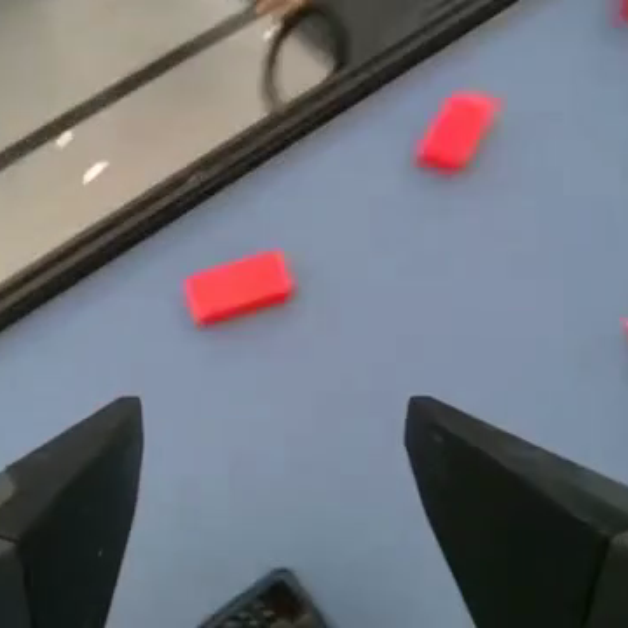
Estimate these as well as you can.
How much more forward travel do the fingers need to be level with the block at pixel 241,286, in inches? Round it. Leave out the unit.
10

